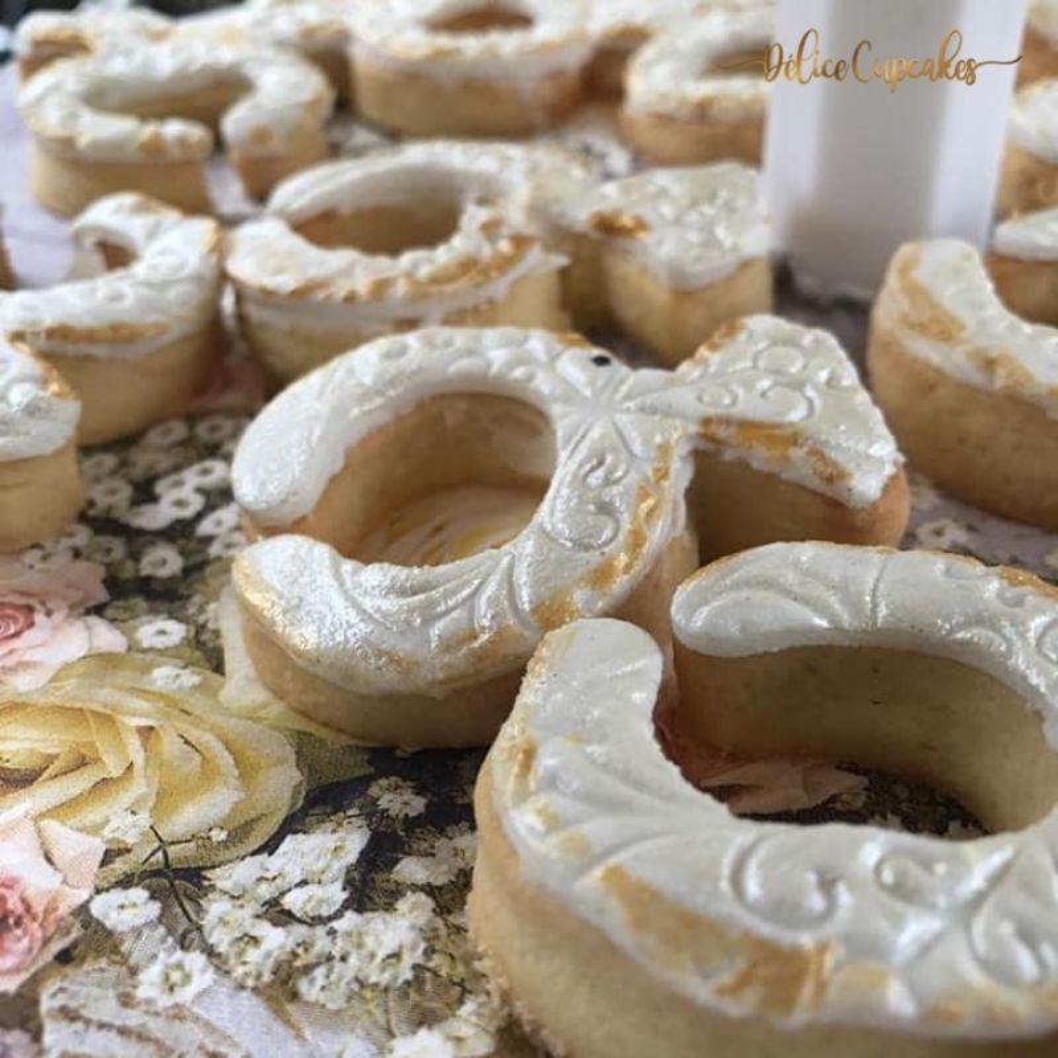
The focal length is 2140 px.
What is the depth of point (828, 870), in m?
0.200
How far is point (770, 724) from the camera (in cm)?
23.4
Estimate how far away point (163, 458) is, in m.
0.290
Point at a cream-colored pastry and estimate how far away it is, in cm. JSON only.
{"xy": [524, 508], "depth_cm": 27.0}
